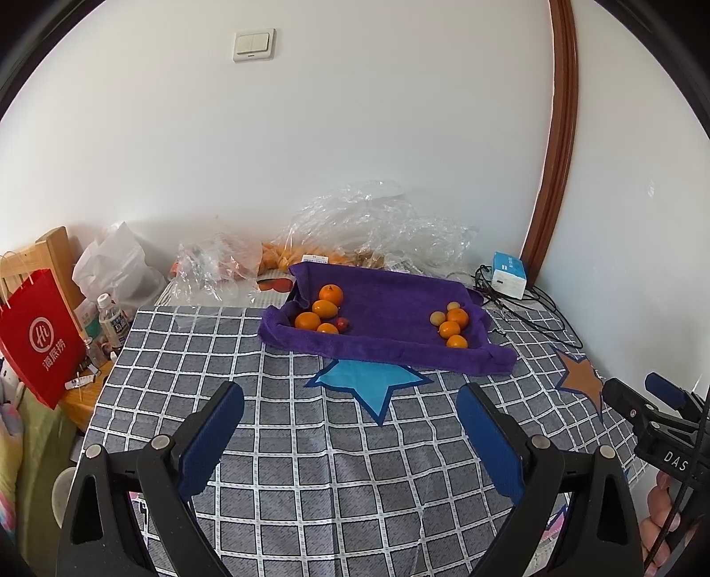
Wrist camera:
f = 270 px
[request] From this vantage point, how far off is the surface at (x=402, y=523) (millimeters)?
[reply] ~205 mm
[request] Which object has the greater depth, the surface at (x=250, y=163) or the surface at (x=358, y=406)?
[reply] the surface at (x=250, y=163)
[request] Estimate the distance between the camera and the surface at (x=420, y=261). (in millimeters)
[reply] ~593 mm
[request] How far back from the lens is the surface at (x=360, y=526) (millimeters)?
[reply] ~202 mm
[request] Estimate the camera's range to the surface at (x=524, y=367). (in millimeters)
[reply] ~386 mm
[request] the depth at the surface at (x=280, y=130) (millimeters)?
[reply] ~487 mm
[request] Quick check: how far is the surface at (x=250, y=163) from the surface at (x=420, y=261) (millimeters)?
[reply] ~444 mm
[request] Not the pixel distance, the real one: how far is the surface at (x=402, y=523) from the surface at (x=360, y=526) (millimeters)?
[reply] ~42 mm
